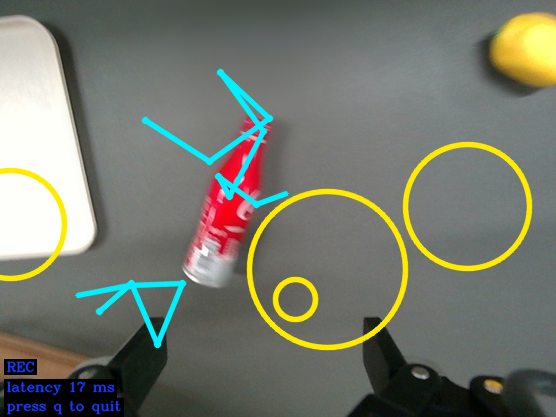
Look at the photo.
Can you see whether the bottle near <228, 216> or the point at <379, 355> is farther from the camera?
My answer is the bottle near <228, 216>.
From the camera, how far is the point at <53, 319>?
Approximately 429 millimeters.
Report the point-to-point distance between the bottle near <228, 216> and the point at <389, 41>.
Close to 244 millimeters.
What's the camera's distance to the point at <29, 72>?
About 369 millimeters.
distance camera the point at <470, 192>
It's roughly 365 millimeters from the lens.
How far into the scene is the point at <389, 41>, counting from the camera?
The depth is 342 millimeters.
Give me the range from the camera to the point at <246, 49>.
Maybe 353 millimeters.
